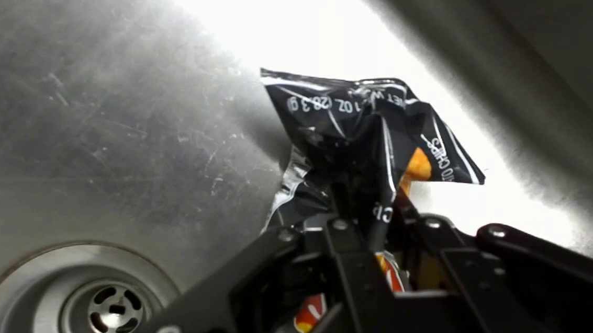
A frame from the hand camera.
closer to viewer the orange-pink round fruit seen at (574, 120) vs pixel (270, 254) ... Not visible
pixel (173, 85) z distance from camera ... 20.6 centimetres
